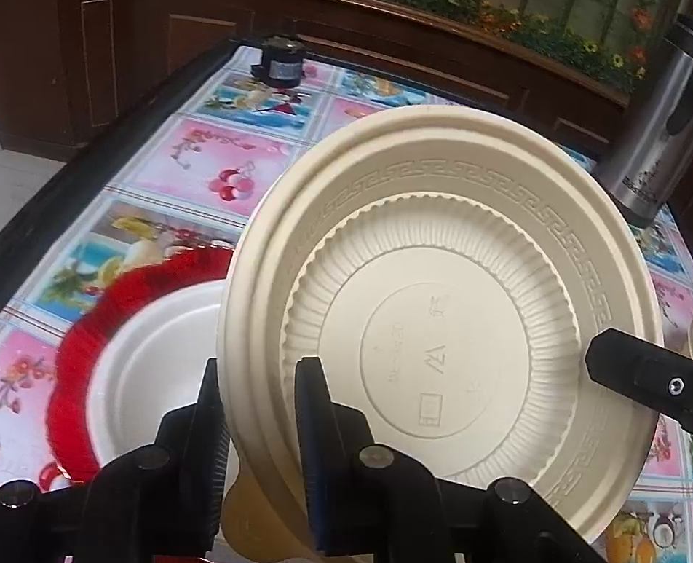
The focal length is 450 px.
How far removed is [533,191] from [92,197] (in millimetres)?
342

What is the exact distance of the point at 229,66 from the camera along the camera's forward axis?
1.830 feet

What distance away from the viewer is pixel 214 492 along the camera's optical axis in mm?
74

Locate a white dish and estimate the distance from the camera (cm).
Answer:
[153, 360], 19.3 cm

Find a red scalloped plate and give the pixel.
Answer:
(81, 382)

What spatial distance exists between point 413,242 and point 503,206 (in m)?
0.04

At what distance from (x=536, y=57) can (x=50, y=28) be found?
1513mm

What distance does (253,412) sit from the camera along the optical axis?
0.321 ft

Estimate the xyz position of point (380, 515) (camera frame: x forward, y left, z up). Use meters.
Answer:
(0.071, -0.007, -0.040)

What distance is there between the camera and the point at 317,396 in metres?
0.10

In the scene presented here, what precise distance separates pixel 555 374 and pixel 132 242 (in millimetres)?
300

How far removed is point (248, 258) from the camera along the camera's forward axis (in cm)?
10.4

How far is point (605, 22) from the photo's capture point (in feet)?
3.60

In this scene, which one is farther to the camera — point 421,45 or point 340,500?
point 421,45

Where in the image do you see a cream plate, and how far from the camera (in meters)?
(437, 317), 0.160 meters

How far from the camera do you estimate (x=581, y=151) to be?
2.201ft

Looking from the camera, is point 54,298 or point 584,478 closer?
point 584,478

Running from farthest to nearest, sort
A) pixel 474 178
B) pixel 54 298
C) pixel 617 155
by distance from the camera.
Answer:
1. pixel 617 155
2. pixel 54 298
3. pixel 474 178

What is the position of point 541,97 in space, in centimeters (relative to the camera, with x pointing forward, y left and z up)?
(123.3, -63.4, 55.3)

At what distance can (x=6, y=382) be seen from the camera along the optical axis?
21.5 centimetres
